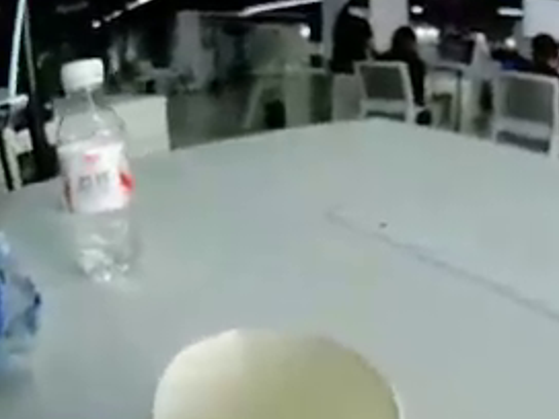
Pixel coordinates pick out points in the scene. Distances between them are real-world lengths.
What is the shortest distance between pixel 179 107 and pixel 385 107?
2578 mm

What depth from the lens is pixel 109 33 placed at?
444.2 cm

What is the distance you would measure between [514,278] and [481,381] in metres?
0.140

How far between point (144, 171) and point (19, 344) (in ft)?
1.521

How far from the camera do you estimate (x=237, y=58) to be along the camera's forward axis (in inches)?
197.98

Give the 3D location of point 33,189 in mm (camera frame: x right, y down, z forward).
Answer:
(-398, -41, 627)

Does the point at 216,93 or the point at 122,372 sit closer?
the point at 122,372

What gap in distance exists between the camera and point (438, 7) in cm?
320.6

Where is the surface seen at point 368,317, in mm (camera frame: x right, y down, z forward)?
(60, 71, 280)

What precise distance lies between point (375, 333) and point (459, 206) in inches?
10.92

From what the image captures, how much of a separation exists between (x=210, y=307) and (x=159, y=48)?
502.9 centimetres

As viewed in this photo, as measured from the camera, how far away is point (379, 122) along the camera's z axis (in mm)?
1078

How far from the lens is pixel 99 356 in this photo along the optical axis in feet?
0.801

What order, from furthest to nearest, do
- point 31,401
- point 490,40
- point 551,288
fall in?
point 490,40 → point 551,288 → point 31,401

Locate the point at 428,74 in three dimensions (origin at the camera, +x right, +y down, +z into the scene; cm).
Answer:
(123.2, -114.3, 336.0)

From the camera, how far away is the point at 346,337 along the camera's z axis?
0.260 m

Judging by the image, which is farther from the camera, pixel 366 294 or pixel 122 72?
pixel 122 72

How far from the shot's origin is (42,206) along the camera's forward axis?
53.6 centimetres

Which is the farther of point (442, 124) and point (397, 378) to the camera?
point (442, 124)

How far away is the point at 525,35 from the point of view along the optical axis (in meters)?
2.676

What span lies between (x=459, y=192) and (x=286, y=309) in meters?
0.340

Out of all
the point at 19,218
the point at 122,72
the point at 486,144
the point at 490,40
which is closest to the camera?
the point at 19,218

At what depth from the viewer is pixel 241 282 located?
33.0cm
